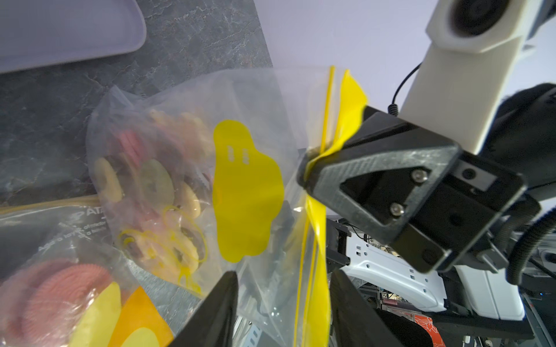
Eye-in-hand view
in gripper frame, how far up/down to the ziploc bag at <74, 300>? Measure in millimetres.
It's 36 mm down.
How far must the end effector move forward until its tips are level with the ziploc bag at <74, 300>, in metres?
About 0.013 m along the axis.
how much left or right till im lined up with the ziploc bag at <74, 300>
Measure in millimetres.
Estimate: 131 mm left.
